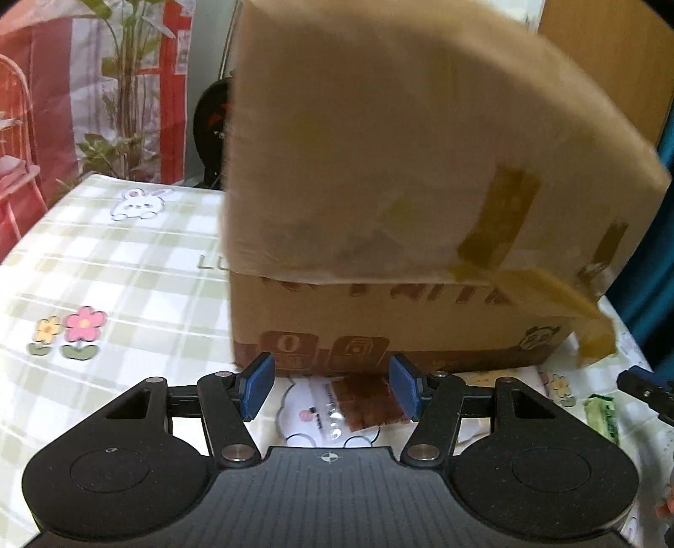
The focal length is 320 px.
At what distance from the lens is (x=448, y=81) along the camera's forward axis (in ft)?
0.303

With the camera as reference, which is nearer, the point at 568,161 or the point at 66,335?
the point at 568,161

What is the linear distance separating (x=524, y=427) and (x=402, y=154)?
101mm

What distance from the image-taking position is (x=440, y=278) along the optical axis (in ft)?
0.529

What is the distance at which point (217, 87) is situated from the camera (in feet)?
3.244

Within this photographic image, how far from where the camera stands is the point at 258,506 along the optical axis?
45mm

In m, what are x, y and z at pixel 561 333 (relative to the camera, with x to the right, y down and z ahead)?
(0.211, 0.042, 0.241)

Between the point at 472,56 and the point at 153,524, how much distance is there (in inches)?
6.10

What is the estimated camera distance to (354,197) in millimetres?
126

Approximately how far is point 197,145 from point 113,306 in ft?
3.953

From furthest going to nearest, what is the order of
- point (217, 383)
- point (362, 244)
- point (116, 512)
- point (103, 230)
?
point (103, 230) > point (362, 244) > point (217, 383) > point (116, 512)

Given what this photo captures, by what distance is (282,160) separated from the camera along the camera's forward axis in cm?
11.2

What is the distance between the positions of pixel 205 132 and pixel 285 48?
1300 millimetres

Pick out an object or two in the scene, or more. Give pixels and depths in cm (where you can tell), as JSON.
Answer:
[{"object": "exercise bike", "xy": [215, 122], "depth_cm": 108.5}, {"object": "checked tablecloth", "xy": [126, 274], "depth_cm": 27.3}, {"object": "green packet", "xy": [602, 417]}, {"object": "tall cardboard box", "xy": [400, 177], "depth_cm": 12.0}]

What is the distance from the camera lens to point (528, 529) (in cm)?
3.4

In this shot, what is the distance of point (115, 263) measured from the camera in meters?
0.279

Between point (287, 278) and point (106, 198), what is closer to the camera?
point (287, 278)

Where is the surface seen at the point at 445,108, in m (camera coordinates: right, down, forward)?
(0.041, -0.066, 0.100)
